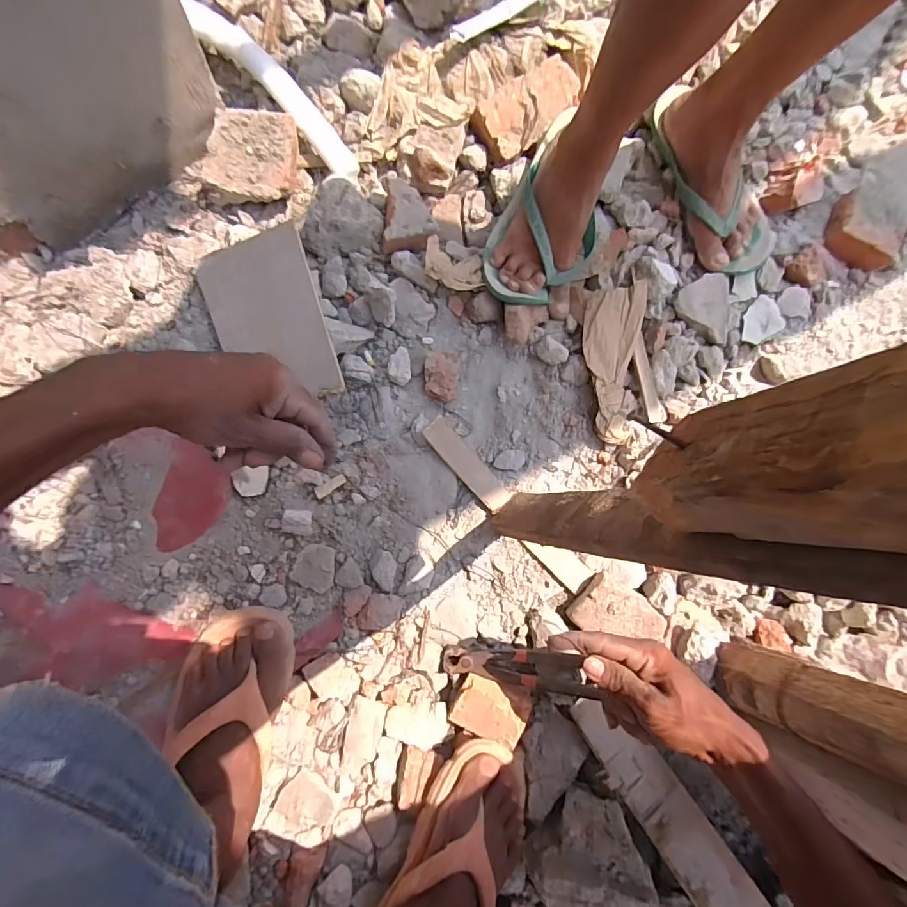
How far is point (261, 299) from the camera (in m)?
0.530
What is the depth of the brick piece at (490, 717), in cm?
52.5
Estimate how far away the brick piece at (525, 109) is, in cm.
61.5
